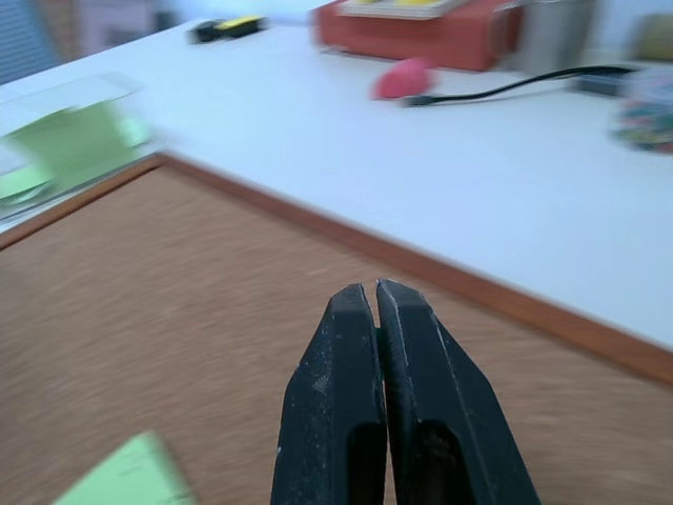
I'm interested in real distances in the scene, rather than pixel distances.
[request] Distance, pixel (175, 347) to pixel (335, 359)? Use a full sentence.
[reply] A straight line from pixel (175, 347) to pixel (335, 359) would be 0.143 meters long.
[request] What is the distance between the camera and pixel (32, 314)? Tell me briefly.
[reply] The camera is separated from pixel (32, 314) by 0.217 meters.
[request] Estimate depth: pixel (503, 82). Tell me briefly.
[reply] The distance from the camera to pixel (503, 82) is 0.395 meters.
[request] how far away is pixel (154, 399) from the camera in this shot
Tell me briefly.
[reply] The distance from the camera to pixel (154, 399) is 0.170 meters.
